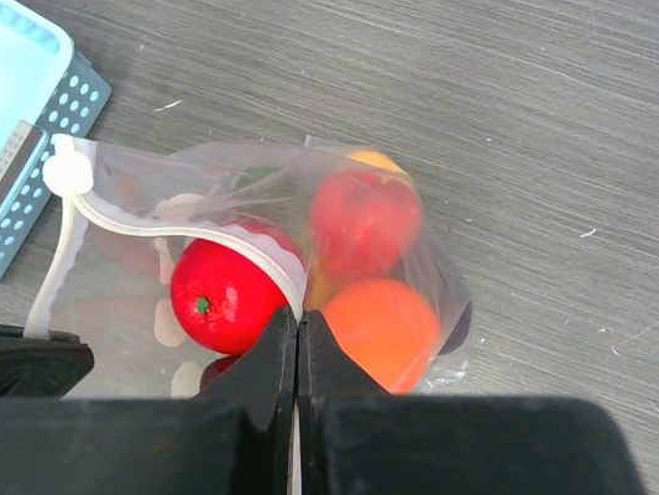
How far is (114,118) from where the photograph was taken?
39.5 cm

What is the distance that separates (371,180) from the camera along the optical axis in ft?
1.230

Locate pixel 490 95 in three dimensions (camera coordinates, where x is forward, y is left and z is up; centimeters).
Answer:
(38.2, -12.3, 11.6)

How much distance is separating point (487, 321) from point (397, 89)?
0.191m

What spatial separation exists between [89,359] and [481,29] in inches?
14.19

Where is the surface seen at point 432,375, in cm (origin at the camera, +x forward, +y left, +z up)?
(36.8, -7.7, -9.7)

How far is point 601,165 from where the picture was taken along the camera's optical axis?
0.374 meters

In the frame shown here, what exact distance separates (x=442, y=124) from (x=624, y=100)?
137 millimetres

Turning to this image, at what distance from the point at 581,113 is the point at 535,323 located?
0.163 meters

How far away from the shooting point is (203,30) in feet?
1.301

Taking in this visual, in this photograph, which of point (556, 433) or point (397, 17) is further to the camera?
point (397, 17)

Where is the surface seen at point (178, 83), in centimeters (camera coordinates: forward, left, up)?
(39.4, 12.4, 13.4)

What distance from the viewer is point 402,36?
1.275 feet

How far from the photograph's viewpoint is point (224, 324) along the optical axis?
0.245m

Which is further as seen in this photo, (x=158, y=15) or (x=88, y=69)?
(x=158, y=15)

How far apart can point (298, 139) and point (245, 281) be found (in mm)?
178

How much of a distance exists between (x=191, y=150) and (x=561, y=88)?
288 millimetres

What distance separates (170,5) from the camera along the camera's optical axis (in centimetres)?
39.9

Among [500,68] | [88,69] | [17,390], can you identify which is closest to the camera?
[17,390]

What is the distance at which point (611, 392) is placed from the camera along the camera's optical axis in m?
0.362

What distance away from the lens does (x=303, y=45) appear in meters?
0.392

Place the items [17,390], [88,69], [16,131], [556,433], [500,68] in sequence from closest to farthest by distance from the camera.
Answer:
1. [556,433]
2. [17,390]
3. [16,131]
4. [88,69]
5. [500,68]

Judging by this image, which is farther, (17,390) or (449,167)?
(449,167)
